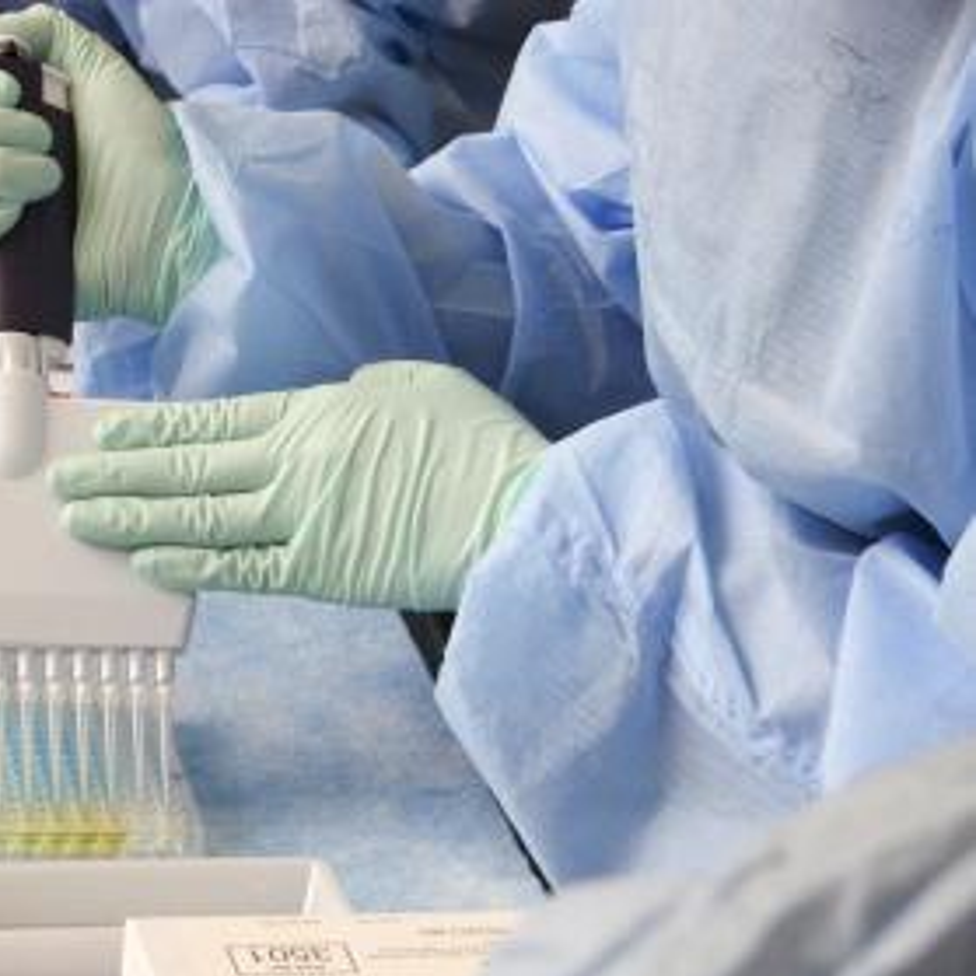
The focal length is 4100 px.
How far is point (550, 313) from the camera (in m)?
1.55
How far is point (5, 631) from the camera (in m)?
1.27
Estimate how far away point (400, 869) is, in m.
1.33
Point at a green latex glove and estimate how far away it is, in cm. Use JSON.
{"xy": [309, 488], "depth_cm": 135.5}
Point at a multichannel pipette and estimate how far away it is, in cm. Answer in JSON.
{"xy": [1, 540], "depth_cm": 127.3}
